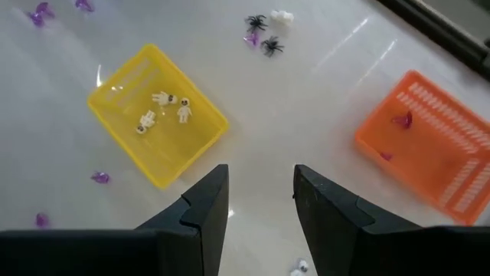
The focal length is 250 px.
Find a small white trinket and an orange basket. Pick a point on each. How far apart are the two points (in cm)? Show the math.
Small white trinket: at (184, 111), depth ≈ 34.3 cm
Orange basket: at (431, 149), depth ≈ 33.1 cm
Gap across the image ≈ 33.7 cm
Depth gap = 34.3 - 33.1 = 1.2 cm
Straight-line distance = √(gap across the image² + depth gap²) = √(33.7² + 1.2²) = 33.7 cm
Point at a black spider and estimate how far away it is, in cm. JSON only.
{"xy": [271, 42], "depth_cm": 36.6}
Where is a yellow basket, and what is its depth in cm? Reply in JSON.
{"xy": [164, 149], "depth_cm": 34.4}
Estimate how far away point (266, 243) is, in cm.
32.3
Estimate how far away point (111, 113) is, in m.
0.33
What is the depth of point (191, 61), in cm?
36.8
